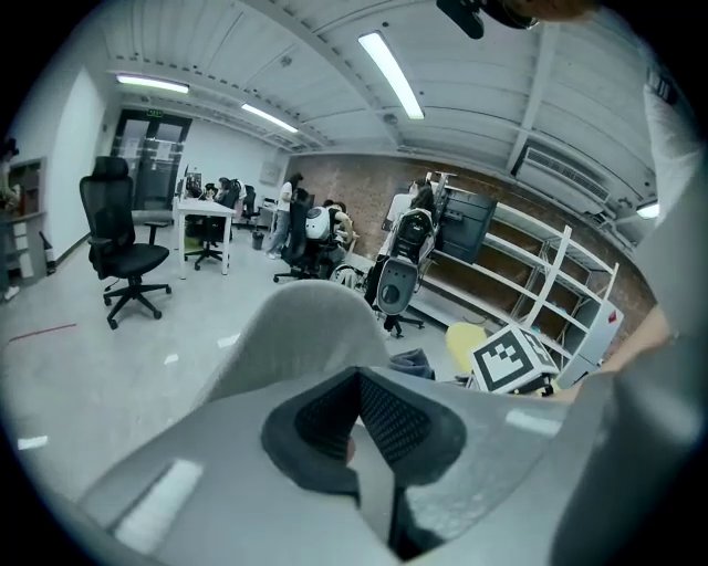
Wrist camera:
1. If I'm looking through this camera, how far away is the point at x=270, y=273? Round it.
I'd estimate 7 feet.
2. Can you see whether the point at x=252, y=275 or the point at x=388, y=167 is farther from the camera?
The more distant is the point at x=388, y=167.
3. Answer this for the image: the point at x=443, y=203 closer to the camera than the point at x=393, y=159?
Yes.
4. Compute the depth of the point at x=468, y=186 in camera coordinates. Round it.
Close to 7 feet.
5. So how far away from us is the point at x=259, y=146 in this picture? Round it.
Close to 11 feet.
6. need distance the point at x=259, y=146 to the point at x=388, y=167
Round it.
approx 11 feet
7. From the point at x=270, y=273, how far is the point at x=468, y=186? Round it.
Close to 11 feet.
